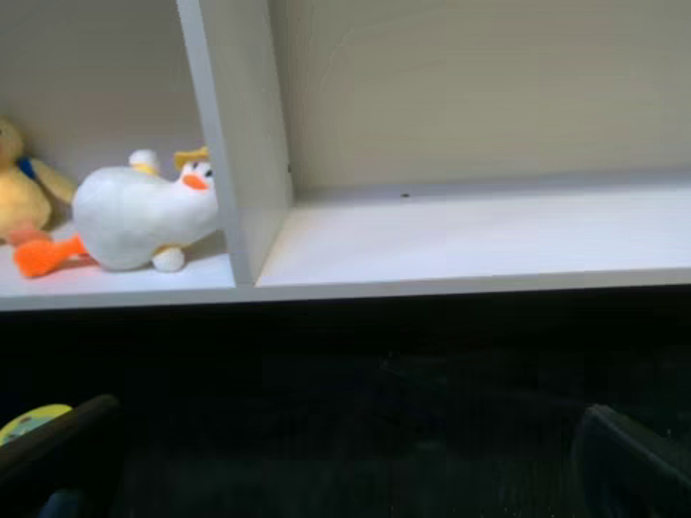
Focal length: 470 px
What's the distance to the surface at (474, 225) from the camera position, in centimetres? 37.6 centimetres from the camera.
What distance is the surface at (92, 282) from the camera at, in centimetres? The depth is 34.5 centimetres.
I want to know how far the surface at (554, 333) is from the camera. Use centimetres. Around 38.4 centimetres.
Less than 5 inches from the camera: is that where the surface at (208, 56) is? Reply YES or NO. NO
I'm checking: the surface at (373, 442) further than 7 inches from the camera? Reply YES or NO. YES
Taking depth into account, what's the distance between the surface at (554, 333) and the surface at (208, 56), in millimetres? About 327 millimetres.
